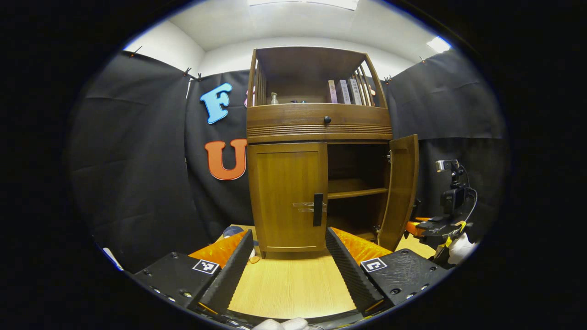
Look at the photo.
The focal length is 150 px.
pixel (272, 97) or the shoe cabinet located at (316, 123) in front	The shoe cabinet located at (316, 123).
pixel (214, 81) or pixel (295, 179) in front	Pixel (295, 179).
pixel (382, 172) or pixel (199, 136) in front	Pixel (382, 172).
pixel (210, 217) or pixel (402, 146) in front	Pixel (402, 146).
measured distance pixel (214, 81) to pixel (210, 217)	121.0 cm.
